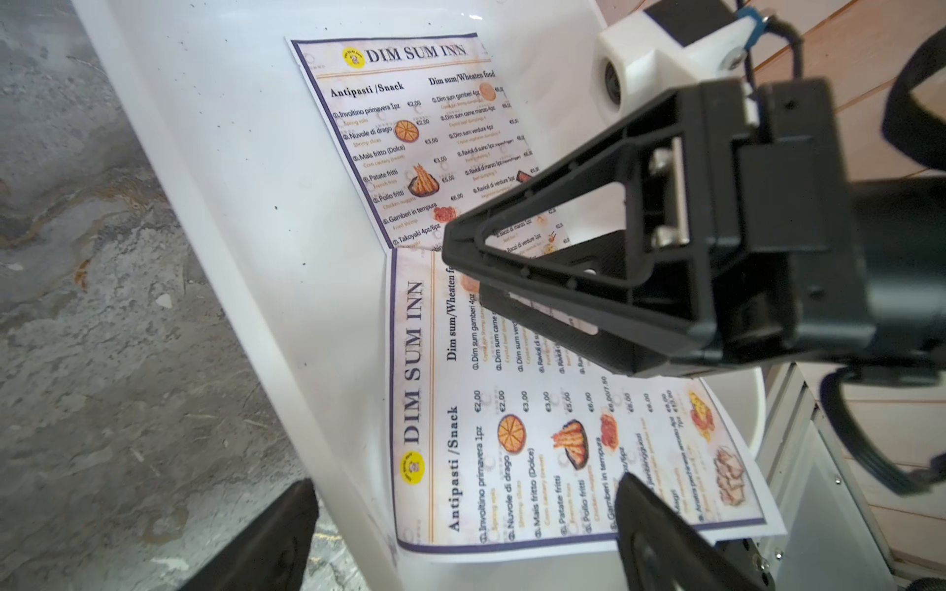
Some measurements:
Query: In the gripper's camera frame: up or down to point at the white shallow tray seen at (198, 62)?
Result: up
Query: For the next grasp on the white shallow tray seen at (198, 62), shift left or shift right?
Result: left
Query: i need the depth for the white shallow tray seen at (198, 62)
Result: 6.4 in
